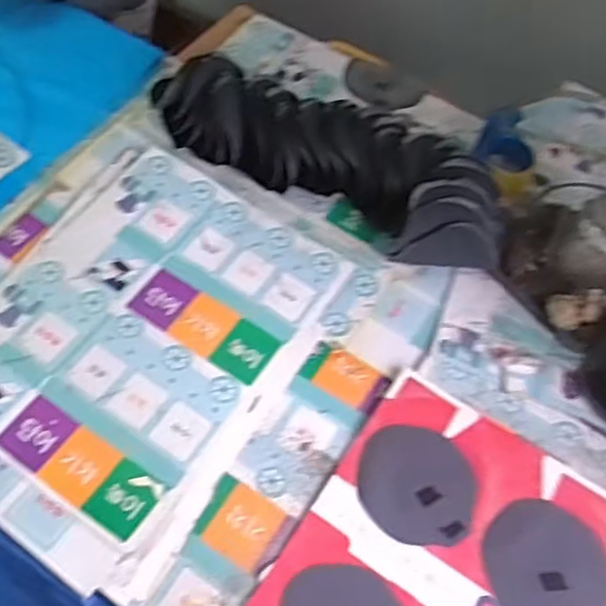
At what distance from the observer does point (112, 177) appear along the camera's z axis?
1.173 m

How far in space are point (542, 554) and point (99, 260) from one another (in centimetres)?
71.7

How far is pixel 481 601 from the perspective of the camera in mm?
910

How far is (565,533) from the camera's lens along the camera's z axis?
970 mm

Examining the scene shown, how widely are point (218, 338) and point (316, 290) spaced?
0.171m

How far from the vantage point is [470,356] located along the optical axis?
1.096 metres

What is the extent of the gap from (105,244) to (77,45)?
20.38 inches

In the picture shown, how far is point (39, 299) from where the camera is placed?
40.41 inches

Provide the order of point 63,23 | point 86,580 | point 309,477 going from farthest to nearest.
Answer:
point 63,23, point 309,477, point 86,580

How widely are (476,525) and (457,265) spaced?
1.321 feet

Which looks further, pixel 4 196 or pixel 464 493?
pixel 4 196

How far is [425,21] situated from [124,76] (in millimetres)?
929

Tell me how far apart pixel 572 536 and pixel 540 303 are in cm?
34.7

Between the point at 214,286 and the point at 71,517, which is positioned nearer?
the point at 71,517

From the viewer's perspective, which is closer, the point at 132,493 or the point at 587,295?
the point at 132,493

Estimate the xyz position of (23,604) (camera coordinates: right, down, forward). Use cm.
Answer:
(-37.4, 40.5, 95.1)

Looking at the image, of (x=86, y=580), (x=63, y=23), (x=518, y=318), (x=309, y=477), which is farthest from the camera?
(x=63, y=23)

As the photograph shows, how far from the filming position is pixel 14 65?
1.325m

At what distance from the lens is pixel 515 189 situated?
4.277 ft

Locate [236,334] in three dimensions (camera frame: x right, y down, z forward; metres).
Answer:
(-0.096, 0.044, 1.046)

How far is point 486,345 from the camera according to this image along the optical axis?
3.653ft

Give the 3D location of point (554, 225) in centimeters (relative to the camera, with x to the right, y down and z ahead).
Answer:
(40.7, -12.8, 125.9)

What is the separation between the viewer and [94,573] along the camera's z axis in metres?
0.835
